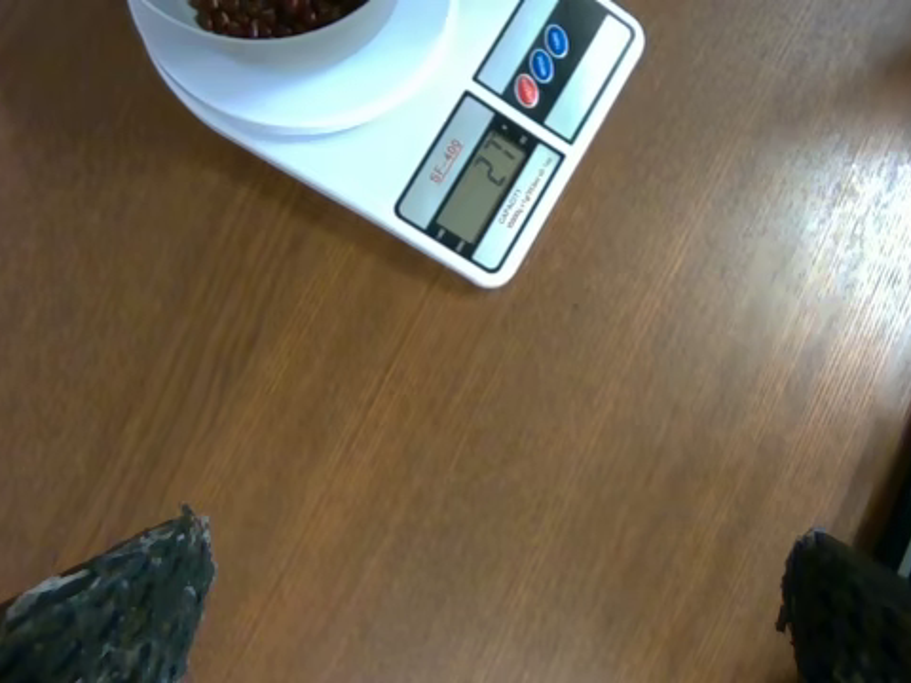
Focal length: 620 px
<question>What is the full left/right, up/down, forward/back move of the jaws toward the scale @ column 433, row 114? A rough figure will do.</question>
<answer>0.03 m left, 0.04 m up and 0.23 m forward</answer>
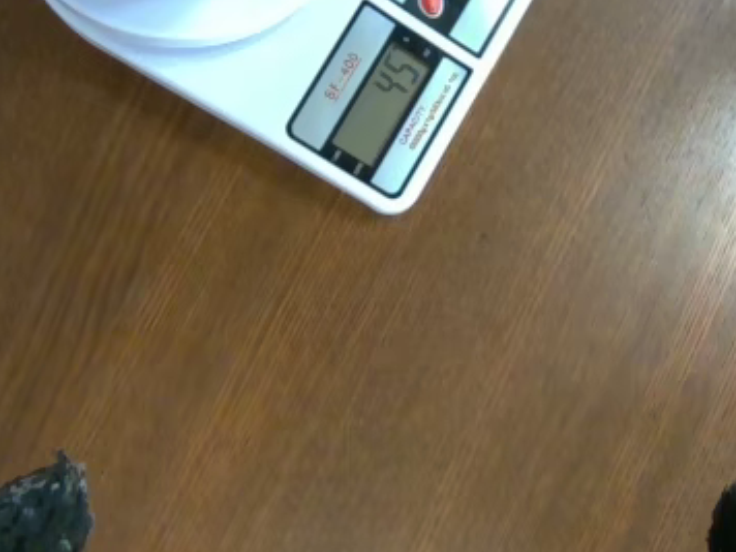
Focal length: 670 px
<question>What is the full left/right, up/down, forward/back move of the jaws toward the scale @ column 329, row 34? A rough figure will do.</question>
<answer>0.03 m left, 0.04 m up and 0.23 m forward</answer>
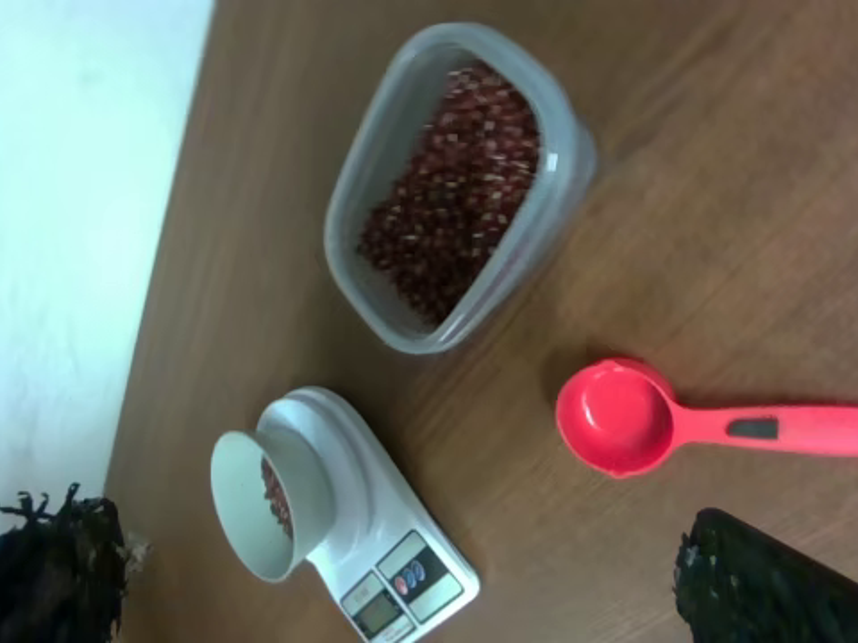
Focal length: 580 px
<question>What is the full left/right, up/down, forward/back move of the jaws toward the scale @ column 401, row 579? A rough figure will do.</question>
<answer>0.01 m left, 0.29 m down and 0.25 m forward</answer>
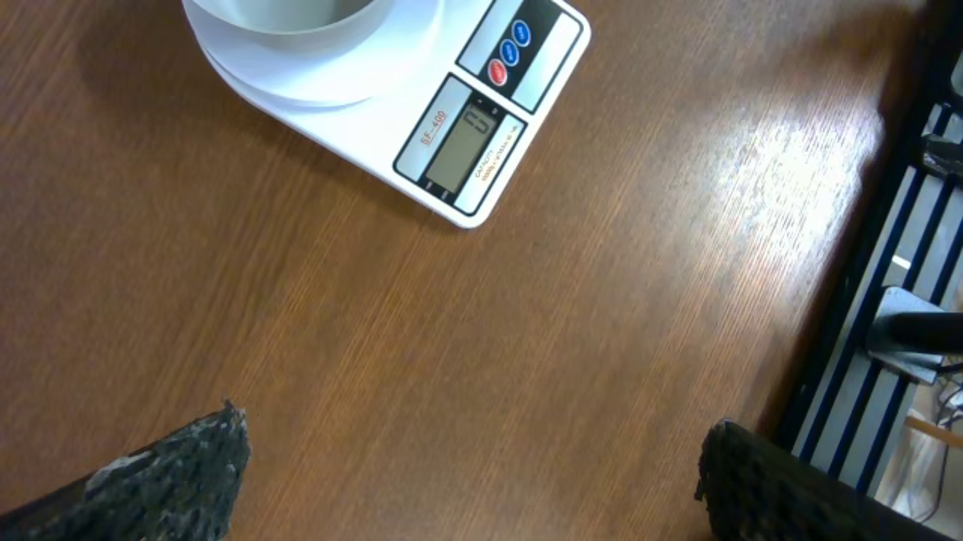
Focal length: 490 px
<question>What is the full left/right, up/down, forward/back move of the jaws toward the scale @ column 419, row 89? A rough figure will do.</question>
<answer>0.04 m left, 0.04 m up and 0.23 m forward</answer>
